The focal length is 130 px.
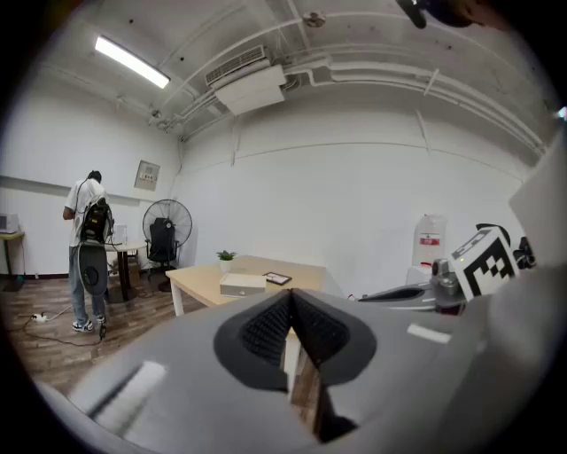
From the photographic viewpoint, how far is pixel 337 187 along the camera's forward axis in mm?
1333

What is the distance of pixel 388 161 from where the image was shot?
113.9cm

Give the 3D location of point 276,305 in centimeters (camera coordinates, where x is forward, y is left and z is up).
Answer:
(9.1, 0.6, -6.0)

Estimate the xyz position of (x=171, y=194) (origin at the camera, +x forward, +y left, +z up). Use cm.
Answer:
(248.2, 261.9, 70.4)

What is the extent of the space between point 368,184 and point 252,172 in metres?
1.454

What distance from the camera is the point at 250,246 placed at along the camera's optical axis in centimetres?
167.9

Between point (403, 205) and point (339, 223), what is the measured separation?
0.698m

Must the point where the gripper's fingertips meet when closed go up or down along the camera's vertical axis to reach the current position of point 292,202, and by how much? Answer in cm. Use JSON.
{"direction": "up", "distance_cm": 31.1}

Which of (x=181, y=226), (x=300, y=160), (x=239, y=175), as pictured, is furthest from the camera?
(x=181, y=226)

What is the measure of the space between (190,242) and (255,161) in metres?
1.868

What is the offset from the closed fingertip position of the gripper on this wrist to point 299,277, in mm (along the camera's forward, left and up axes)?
(891, -105, -360)

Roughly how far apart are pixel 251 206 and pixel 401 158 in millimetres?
1879

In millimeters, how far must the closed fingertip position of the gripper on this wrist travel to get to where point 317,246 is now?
1323

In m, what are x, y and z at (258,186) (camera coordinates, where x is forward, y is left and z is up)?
(1.685, 0.355, 0.504)

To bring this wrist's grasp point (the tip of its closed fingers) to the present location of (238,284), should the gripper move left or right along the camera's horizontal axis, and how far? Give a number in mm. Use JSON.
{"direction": "left", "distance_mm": 250}

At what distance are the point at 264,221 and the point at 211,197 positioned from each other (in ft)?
3.688

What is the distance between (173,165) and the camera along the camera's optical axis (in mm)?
2381

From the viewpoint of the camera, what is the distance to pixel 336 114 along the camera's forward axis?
1350 mm

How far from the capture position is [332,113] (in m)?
1.368

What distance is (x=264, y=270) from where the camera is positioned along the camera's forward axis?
1141 mm

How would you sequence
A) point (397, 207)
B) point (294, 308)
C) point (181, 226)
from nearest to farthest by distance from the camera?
point (294, 308)
point (397, 207)
point (181, 226)

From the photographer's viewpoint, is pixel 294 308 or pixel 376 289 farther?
pixel 376 289

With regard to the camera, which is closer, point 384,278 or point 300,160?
point 384,278

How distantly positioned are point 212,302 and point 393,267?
5.020ft

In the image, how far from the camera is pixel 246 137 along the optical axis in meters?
1.832

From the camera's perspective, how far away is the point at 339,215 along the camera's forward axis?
131.3 cm

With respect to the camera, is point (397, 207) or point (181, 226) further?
point (181, 226)
